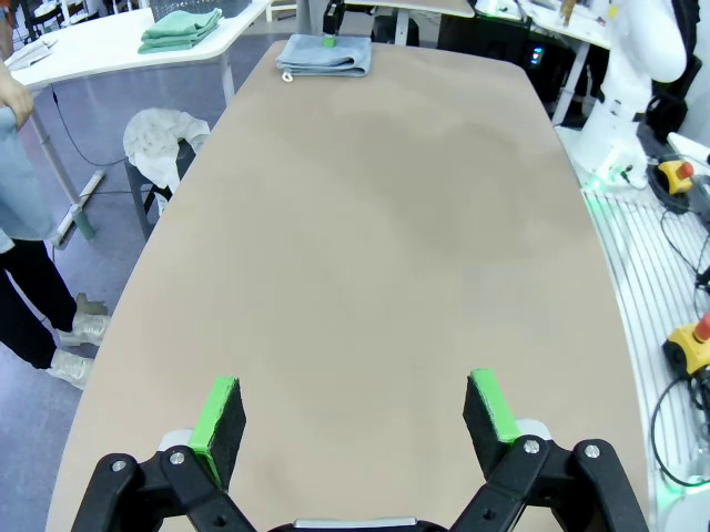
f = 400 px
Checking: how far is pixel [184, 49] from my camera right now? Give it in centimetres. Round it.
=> 85 cm.
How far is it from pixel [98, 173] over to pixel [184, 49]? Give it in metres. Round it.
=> 1.40 m.
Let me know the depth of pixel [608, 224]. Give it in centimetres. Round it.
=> 72 cm.
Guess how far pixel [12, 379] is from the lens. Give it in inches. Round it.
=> 47 in.
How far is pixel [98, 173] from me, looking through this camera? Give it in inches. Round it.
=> 73 in.
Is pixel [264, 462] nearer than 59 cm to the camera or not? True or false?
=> True.
